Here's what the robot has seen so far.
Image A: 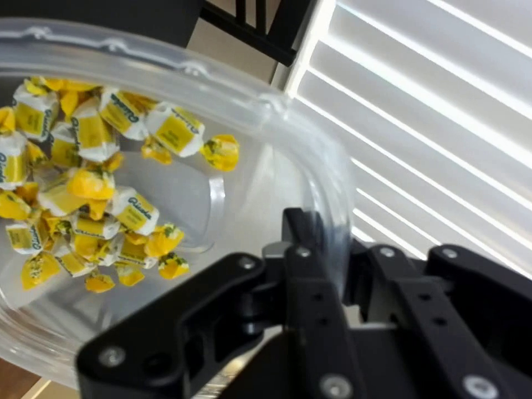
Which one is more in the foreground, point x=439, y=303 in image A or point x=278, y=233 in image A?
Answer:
Point x=439, y=303 in image A
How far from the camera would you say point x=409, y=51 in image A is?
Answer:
~27.1 inches
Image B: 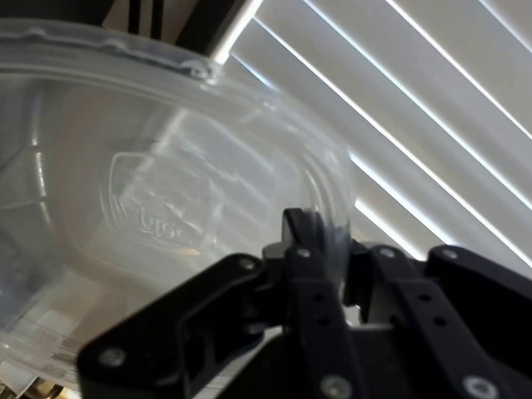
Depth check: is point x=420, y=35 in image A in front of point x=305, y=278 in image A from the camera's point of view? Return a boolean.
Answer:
False
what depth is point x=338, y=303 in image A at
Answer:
~3.8 inches
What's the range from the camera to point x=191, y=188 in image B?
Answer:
~8.5 inches
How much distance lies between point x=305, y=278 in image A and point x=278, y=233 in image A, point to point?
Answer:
~3.5 inches
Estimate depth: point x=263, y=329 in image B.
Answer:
~4.9 inches
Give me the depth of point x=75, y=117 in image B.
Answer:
~7.4 inches
